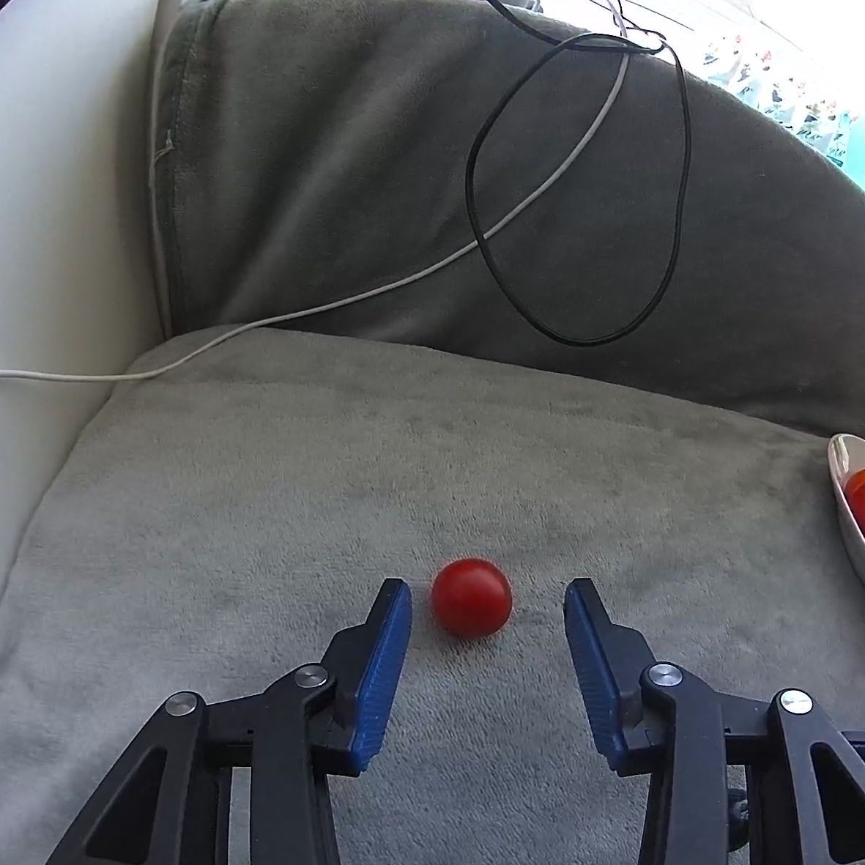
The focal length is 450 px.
Vertical direction of the grey plush sofa cushion near (322, 457) from the small glossy red cherry tomato near (472, 598) in the frame: up
If the grey plush sofa cushion near (322, 457) were picked up and set down at the small glossy red cherry tomato near (472, 598), it would have traveled across the image to the right.
